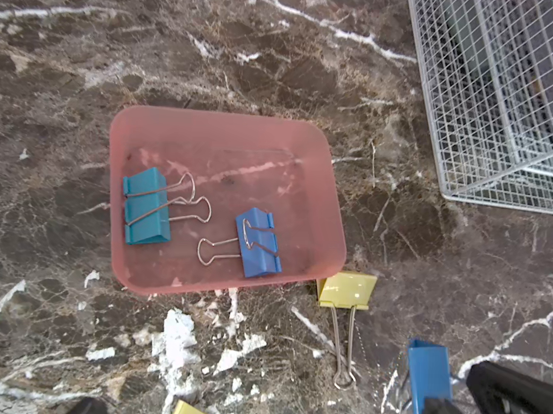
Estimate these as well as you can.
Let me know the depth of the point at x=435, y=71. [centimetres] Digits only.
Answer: 47
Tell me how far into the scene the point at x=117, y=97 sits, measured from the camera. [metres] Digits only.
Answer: 0.30
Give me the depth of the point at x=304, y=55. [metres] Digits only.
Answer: 0.40
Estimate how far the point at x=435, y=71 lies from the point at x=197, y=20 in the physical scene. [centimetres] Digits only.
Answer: 31
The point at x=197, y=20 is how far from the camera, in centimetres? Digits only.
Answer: 36
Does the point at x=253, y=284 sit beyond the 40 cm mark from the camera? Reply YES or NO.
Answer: NO.
